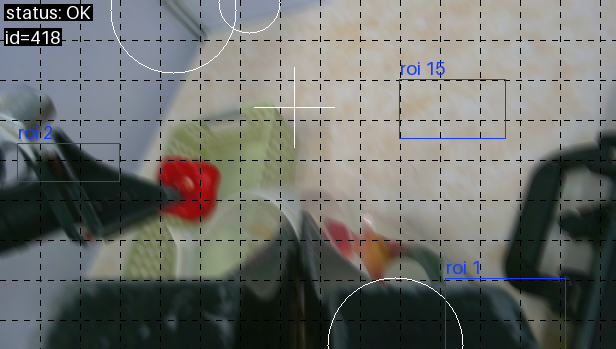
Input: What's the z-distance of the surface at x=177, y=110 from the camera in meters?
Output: 0.703 metres
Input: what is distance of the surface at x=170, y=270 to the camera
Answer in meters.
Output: 0.485 metres
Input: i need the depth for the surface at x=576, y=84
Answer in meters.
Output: 0.328 metres
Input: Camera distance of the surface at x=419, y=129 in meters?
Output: 0.395 metres
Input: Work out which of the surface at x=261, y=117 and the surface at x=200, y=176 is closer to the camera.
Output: the surface at x=200, y=176
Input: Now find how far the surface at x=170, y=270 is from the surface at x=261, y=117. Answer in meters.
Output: 0.274 metres
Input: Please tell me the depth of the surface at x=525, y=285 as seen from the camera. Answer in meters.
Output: 0.261 metres
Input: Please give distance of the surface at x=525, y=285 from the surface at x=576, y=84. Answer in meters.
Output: 0.224 metres
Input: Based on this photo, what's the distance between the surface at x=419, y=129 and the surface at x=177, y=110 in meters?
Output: 0.539 metres
